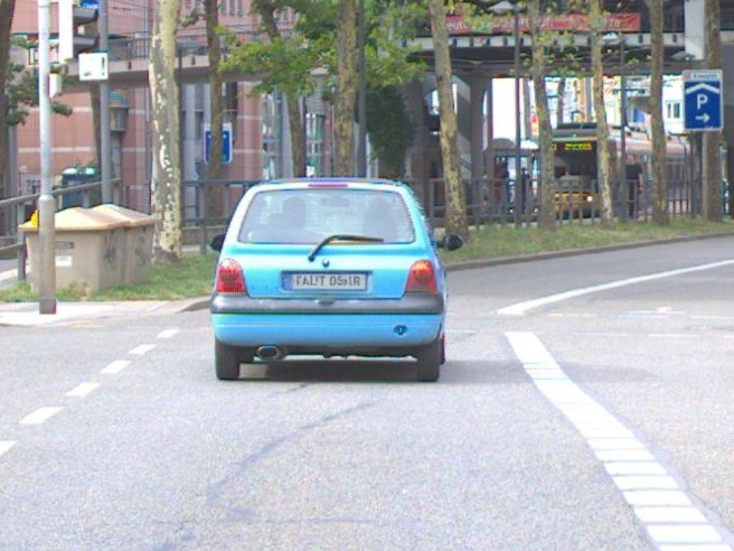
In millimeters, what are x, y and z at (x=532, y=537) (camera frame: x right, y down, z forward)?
(638, 1002, 14794)

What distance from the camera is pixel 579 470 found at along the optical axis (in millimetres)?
17656

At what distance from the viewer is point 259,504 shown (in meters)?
16.3

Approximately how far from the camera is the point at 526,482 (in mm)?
17118

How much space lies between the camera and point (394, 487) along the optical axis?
16866 millimetres

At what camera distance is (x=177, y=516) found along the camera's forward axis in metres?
15.7

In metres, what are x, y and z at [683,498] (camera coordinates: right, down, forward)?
(1.33, 0.93, 16.14)

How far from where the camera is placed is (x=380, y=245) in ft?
83.4

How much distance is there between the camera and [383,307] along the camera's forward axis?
998 inches

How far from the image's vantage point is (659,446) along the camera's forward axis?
62.2 feet

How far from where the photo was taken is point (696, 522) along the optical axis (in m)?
15.3
